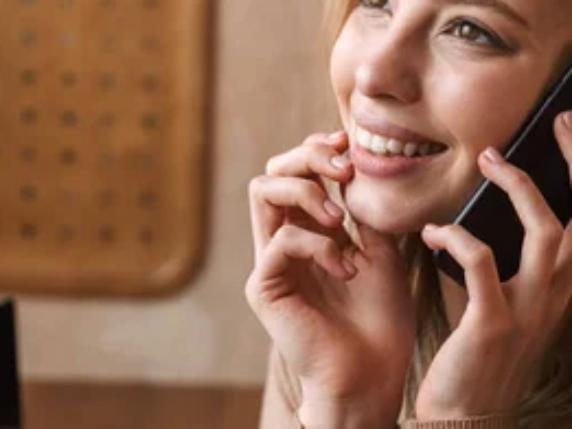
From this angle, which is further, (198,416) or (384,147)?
(198,416)

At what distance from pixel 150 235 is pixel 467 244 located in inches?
53.6

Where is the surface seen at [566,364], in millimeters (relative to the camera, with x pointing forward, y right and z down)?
(1069, 232, 124)

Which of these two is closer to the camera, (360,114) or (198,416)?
(360,114)

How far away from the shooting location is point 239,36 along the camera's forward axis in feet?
7.07

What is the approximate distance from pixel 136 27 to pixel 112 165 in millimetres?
232

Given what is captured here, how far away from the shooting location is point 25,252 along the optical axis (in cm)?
224

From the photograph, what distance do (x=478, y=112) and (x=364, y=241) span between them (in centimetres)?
17

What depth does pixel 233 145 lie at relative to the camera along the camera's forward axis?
7.19 feet

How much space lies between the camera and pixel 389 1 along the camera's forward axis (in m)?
0.98

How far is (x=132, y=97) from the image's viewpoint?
2.18m

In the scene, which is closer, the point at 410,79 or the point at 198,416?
the point at 410,79

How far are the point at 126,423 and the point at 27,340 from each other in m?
0.60

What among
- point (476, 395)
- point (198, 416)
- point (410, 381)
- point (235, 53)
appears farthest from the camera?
point (235, 53)

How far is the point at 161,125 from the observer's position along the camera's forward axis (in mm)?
2192

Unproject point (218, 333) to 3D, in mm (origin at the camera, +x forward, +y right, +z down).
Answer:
(2269, -117, 207)

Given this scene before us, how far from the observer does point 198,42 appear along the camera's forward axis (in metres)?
2.14

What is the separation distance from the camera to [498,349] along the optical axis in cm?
92

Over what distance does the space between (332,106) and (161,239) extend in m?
0.96

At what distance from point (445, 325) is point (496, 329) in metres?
0.22

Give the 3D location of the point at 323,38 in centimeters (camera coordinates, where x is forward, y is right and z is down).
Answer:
(122, 3, -16)

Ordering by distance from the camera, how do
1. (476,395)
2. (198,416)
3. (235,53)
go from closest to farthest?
(476,395) → (198,416) → (235,53)

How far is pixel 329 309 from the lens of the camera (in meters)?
1.06
